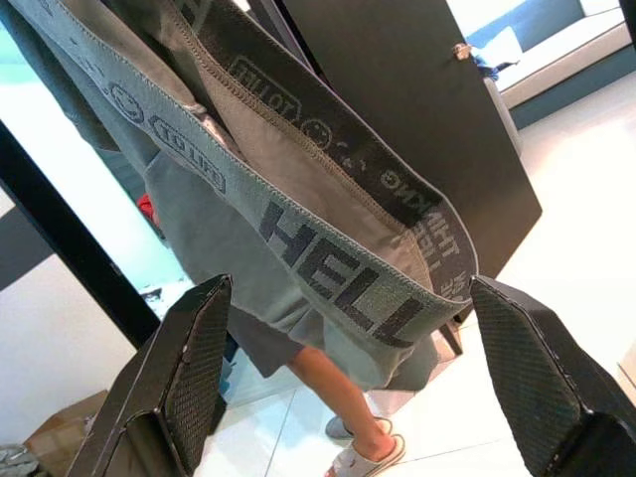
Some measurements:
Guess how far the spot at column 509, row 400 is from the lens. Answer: 9.0 centimetres from the camera.
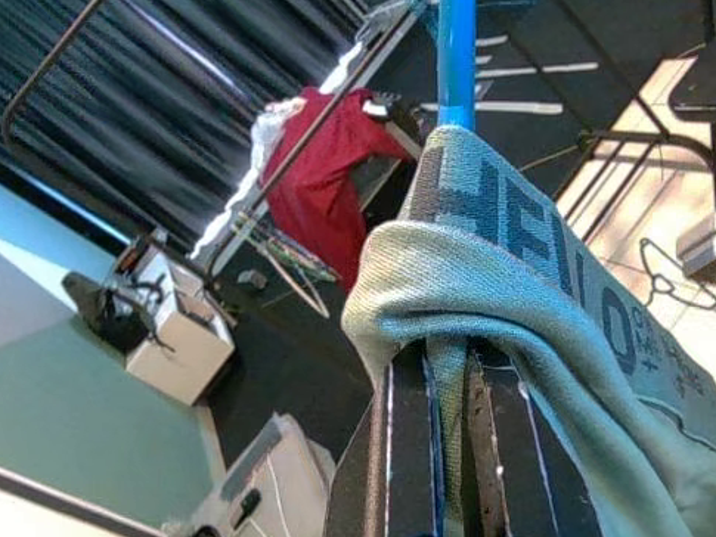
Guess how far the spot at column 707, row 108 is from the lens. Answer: 105.9 centimetres from the camera.
